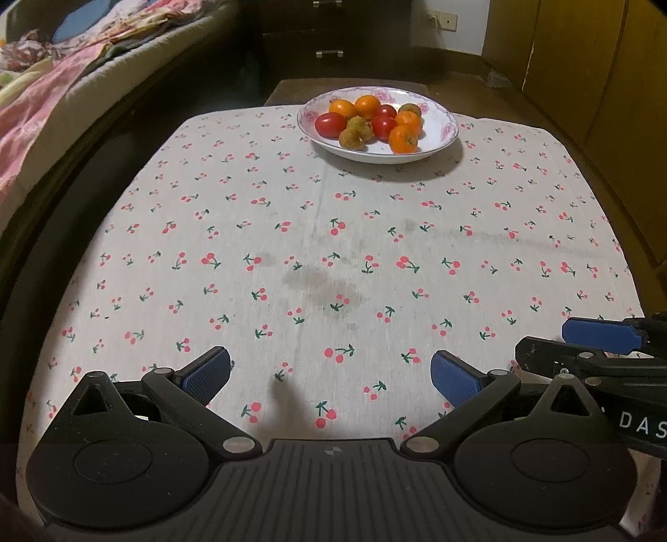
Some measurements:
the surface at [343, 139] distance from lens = 30.3 centimeters
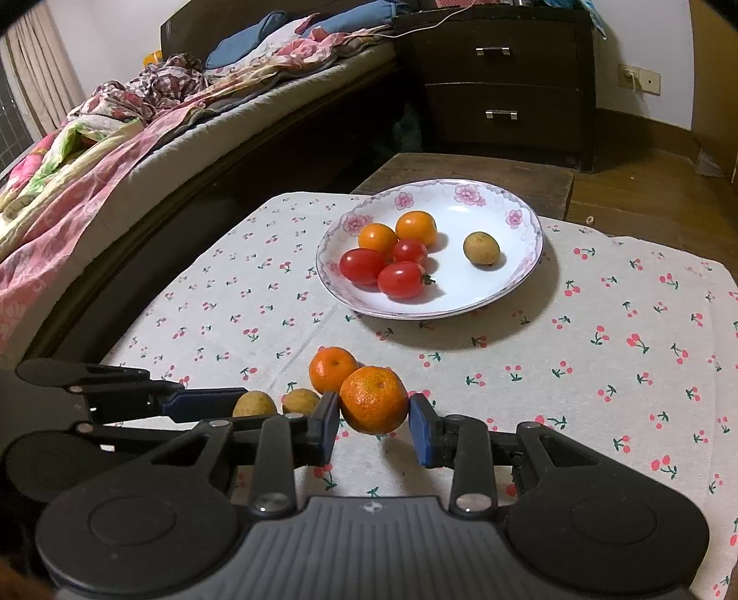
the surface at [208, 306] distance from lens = 32.9 centimeters
